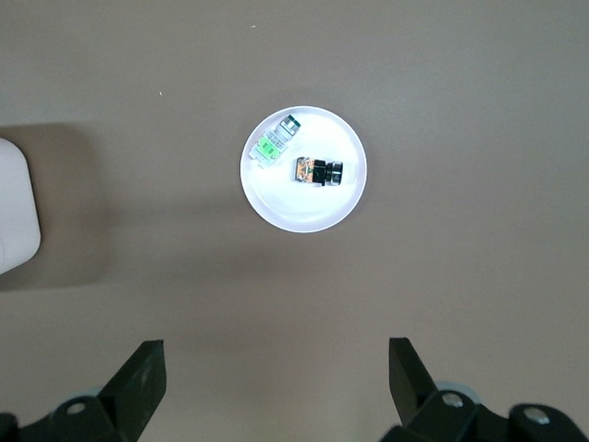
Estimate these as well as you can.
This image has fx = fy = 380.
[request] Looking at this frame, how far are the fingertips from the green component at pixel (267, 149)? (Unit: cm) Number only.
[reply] 40.6
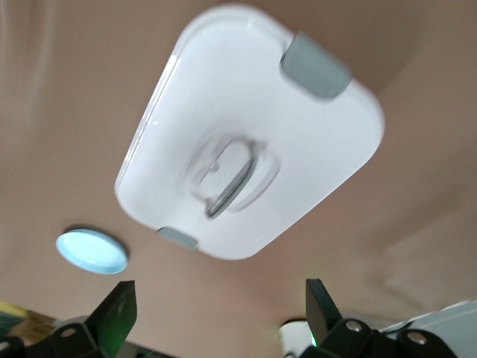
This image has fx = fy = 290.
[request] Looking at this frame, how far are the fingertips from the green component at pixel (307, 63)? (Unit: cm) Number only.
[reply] 19.9
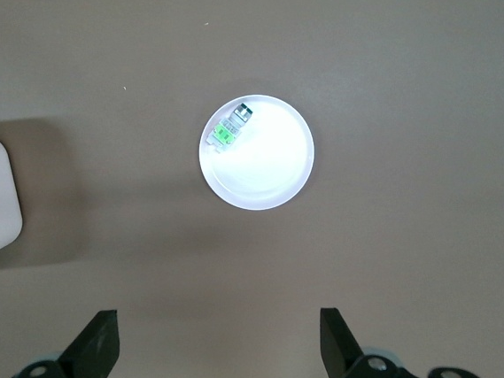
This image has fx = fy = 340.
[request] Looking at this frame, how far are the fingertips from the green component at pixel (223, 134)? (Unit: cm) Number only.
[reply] 40.0
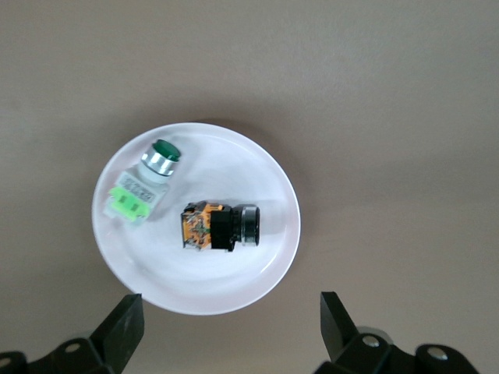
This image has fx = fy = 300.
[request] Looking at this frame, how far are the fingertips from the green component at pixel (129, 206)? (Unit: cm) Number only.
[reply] 13.5
